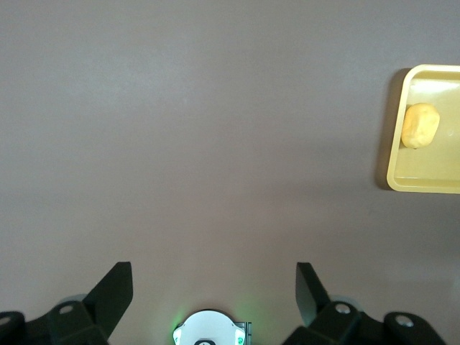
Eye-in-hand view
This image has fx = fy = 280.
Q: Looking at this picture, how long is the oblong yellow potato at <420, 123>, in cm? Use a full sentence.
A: The estimate for the length of the oblong yellow potato at <420, 123> is 9.2 centimetres.
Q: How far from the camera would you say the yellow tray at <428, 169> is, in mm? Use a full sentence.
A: The yellow tray at <428, 169> sits 615 millimetres from the camera.
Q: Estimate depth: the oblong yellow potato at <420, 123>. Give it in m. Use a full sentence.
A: The distance between the lens and the oblong yellow potato at <420, 123> is 0.550 metres.
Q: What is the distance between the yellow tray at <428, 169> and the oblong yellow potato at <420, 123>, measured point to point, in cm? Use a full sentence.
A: Measured in 3D, the distance from the yellow tray at <428, 169> to the oblong yellow potato at <420, 123> is 12.6 centimetres.
